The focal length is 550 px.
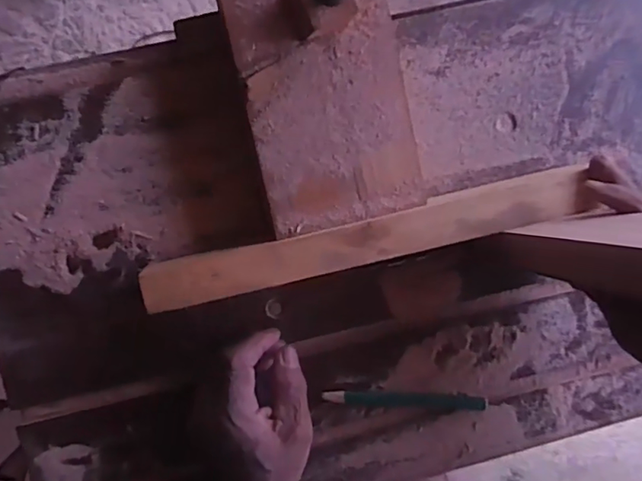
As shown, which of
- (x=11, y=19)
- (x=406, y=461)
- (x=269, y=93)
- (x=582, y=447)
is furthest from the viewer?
(x=582, y=447)

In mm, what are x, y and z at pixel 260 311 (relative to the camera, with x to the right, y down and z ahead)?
(-53, 60, 462)

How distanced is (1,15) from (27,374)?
102.2cm

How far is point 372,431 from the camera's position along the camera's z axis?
486mm

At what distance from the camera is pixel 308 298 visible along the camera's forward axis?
0.470 m

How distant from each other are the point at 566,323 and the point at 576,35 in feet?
0.821

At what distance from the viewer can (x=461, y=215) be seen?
421mm

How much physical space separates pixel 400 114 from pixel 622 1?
246 mm

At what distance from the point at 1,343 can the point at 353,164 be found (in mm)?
308

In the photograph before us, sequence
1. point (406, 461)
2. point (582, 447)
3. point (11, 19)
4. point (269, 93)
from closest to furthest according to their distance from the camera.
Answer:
point (269, 93)
point (406, 461)
point (11, 19)
point (582, 447)

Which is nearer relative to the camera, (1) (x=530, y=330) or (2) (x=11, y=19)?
(1) (x=530, y=330)

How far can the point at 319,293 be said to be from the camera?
0.471m

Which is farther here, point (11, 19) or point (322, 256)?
point (11, 19)

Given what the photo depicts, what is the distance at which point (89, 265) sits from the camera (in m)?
0.429

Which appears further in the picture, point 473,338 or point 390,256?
point 473,338

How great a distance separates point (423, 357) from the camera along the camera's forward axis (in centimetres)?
49.0

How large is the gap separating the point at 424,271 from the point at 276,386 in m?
0.160

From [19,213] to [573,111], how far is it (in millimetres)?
470

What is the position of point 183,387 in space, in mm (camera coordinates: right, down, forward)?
(-113, 119, 439)

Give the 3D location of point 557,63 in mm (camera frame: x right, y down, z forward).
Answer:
(199, -151, 493)

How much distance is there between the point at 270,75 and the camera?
39.8cm

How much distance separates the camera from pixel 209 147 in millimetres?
431

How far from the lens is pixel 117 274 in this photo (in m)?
0.435
